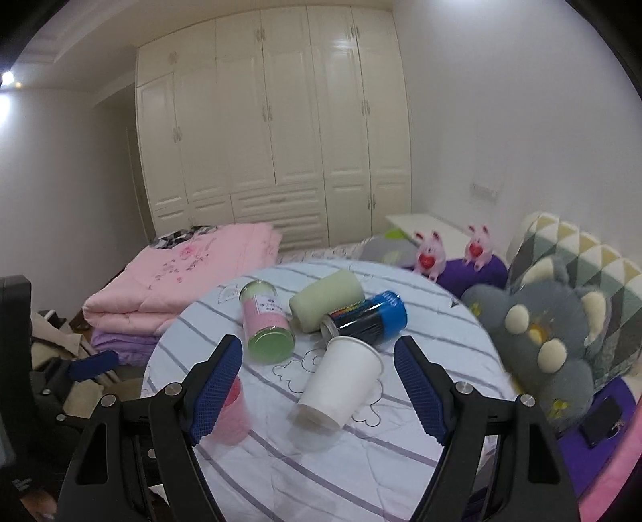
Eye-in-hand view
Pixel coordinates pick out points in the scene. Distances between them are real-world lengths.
Operator: How long would a straight line from point (218, 264) to point (275, 311) be?
Robot: 32.5 inches
Operator: How long would a straight line from point (369, 194) to point (313, 93) be?
Robot: 39.1 inches
Operator: How long would a straight line from point (136, 405) to point (402, 98) be?
Robot: 92.6 inches
